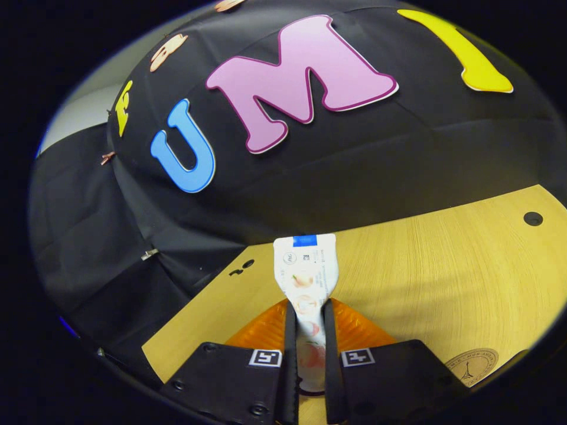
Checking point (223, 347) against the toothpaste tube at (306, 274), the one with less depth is point (223, 347).
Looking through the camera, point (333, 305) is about one hundred sixteen millimetres away.
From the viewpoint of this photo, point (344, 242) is four hundred seventy-three millimetres away.
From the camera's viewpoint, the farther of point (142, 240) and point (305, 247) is point (142, 240).
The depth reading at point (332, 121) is three hundred forty-two millimetres.
